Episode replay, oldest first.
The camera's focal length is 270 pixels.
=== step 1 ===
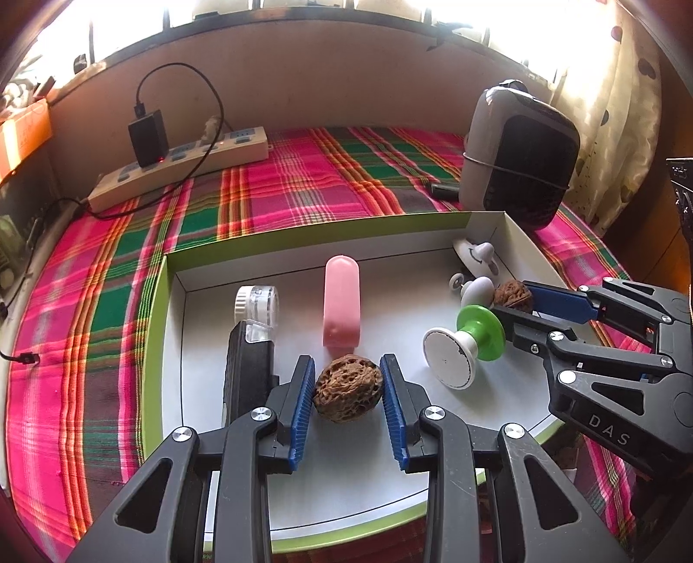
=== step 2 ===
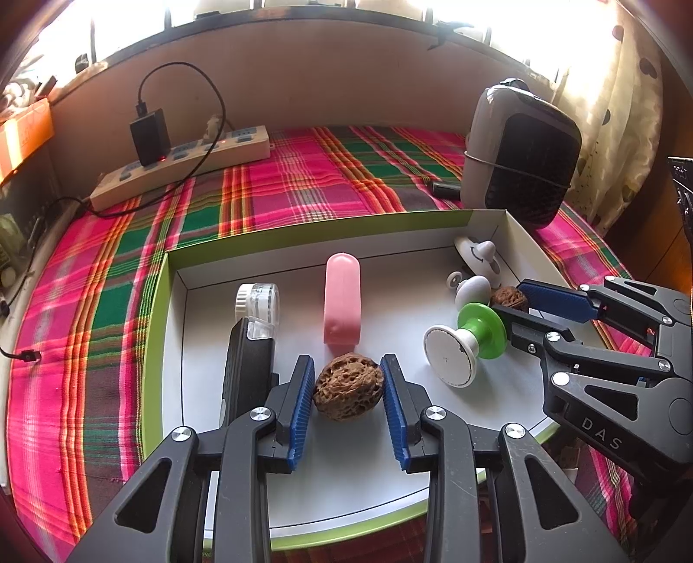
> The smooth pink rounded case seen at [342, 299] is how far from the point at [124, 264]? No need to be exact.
~190 mm
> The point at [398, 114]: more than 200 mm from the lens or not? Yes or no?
yes
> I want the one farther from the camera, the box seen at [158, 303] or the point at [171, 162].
the point at [171, 162]
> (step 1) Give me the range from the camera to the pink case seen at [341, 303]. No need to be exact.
~127 mm
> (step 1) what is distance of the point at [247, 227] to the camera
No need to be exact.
~194 mm
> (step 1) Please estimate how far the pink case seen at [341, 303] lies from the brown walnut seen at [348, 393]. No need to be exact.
~45 mm
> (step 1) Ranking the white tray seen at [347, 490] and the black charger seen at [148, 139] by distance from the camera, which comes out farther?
the black charger
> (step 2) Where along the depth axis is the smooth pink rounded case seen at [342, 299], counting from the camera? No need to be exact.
~127 mm
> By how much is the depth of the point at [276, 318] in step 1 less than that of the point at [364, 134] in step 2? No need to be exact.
223 mm
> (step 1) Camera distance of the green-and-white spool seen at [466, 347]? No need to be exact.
~105 mm
